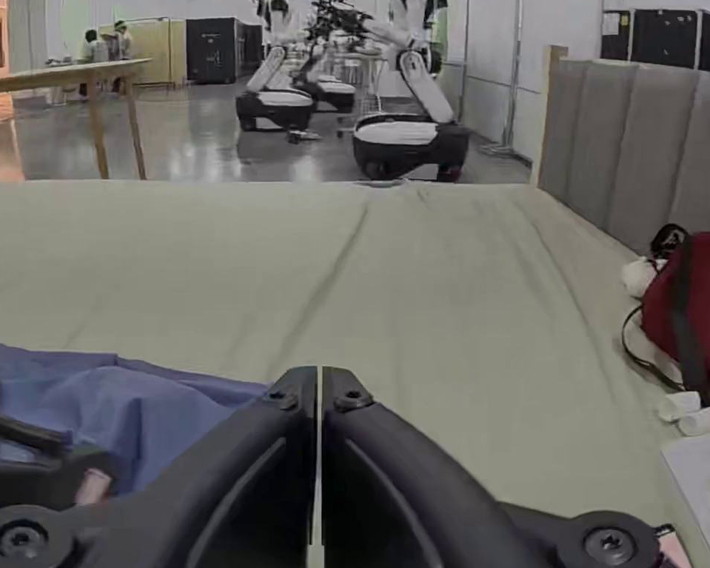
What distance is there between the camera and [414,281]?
0.620m

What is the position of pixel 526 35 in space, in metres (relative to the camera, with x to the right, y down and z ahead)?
(1.339, -1.790, 2.608)

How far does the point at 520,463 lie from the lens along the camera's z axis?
0.348 metres

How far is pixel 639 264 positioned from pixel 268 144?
10.494ft

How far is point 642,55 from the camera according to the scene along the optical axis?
3072 millimetres

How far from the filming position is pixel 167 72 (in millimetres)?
6569

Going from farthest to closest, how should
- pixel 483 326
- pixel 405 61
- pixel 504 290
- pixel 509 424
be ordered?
pixel 405 61, pixel 504 290, pixel 483 326, pixel 509 424

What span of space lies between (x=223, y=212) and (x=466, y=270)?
0.490 meters

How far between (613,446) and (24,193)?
1.257 metres

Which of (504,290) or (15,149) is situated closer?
(504,290)

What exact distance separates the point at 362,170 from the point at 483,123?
64.33 inches

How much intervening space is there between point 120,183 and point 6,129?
18.091 ft

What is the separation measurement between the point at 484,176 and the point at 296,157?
4.444 feet

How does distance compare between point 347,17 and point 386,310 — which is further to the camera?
point 347,17

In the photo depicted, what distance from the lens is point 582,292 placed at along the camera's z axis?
0.592 metres

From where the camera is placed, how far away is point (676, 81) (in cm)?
52.5

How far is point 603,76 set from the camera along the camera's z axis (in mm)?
712

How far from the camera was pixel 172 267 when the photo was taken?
2.001 feet

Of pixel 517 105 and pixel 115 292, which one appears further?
pixel 517 105

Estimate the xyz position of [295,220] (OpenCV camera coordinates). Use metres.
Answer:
(-0.115, -0.123, 0.805)

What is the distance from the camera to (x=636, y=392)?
410mm

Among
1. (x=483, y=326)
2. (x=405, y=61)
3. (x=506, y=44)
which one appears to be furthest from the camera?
(x=506, y=44)

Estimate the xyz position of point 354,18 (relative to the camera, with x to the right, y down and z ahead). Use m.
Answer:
(0.016, -1.408, 1.941)
